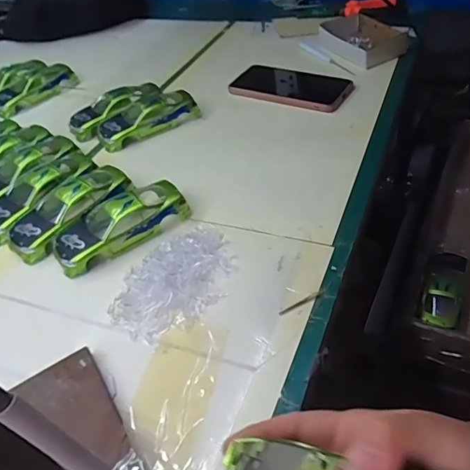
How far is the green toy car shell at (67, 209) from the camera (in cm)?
47.7
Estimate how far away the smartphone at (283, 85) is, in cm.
65.3
